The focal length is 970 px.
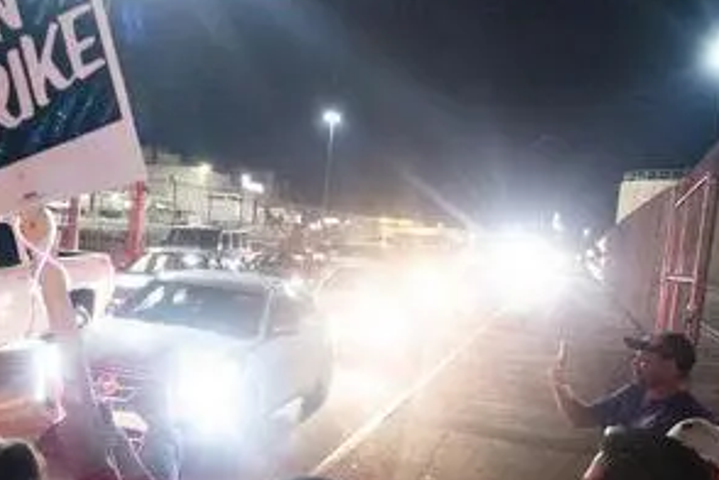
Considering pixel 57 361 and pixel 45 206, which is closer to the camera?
pixel 57 361

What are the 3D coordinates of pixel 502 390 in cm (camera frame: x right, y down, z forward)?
(199, 215, 1410)

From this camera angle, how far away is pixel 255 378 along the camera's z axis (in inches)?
359

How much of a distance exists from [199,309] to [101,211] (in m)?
40.5

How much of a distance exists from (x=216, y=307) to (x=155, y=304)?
2.15ft

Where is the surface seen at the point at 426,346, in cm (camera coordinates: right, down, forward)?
(123, 202, 1862)

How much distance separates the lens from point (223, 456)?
840 centimetres

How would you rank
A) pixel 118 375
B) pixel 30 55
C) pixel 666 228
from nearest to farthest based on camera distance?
pixel 30 55 → pixel 118 375 → pixel 666 228

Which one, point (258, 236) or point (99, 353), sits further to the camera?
point (258, 236)

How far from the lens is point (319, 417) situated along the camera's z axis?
11.1 meters

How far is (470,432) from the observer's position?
10.9 metres

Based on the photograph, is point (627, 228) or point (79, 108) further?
point (627, 228)

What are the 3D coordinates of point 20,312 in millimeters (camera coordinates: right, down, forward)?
(-3947, 839, 10827)

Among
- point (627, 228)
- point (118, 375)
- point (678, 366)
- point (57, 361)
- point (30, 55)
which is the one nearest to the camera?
point (57, 361)

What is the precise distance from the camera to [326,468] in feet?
28.3

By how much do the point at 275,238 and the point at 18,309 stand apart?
26.5m

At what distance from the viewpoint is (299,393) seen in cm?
1043

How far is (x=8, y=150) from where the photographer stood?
2.42m

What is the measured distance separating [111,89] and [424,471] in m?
7.05

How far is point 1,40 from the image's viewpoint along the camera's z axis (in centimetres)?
246

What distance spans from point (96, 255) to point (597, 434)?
700 cm

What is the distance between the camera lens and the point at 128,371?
7756mm

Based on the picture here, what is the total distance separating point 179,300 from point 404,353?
811 centimetres
